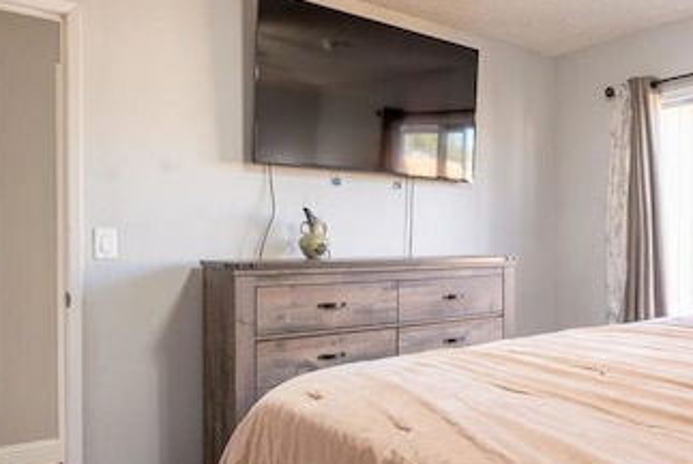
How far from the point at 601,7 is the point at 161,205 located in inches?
100

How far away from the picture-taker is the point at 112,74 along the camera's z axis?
280 centimetres

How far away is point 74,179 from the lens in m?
2.70

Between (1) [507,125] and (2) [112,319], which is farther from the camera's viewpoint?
(1) [507,125]

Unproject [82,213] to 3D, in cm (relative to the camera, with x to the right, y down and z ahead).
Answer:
(-104, -7, 273)

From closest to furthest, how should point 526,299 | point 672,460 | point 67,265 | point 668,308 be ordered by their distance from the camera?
1. point 672,460
2. point 67,265
3. point 668,308
4. point 526,299

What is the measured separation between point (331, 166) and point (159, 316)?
1090mm

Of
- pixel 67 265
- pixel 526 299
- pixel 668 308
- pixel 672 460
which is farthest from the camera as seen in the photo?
pixel 526 299

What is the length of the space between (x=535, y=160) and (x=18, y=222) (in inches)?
123

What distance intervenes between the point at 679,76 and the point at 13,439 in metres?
4.23

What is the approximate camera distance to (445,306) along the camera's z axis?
120 inches

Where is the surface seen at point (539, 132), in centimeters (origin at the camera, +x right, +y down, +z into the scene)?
(138, -70, 413)

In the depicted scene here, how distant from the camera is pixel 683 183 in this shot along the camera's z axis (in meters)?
3.51

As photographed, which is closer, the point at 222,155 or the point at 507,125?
the point at 222,155

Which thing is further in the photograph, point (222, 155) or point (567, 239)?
point (567, 239)

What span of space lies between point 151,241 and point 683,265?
9.90 ft

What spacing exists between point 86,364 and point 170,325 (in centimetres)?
35

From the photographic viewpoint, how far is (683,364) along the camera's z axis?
1.37 meters

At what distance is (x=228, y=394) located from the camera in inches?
103

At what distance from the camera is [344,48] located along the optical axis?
3225mm

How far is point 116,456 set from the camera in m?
2.77

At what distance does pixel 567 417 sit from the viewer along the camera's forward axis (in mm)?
1014

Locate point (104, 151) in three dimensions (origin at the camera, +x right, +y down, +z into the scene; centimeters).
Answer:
(-97, -33, 278)
